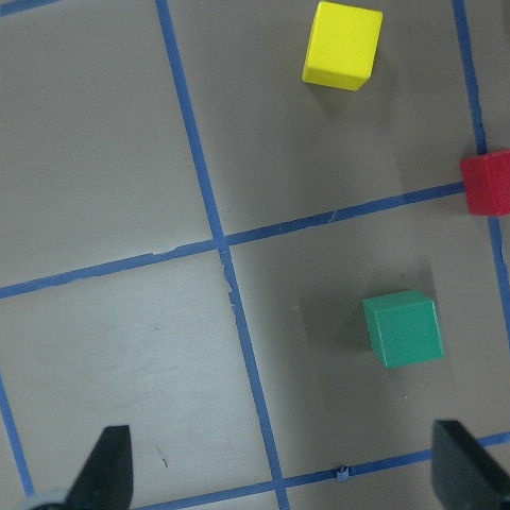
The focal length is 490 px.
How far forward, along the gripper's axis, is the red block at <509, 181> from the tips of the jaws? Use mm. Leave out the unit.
242
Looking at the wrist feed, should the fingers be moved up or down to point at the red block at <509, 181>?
up
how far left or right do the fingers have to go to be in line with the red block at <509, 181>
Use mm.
203 to the right
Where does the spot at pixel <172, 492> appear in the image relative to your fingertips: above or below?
below
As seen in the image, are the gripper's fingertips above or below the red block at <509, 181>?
below
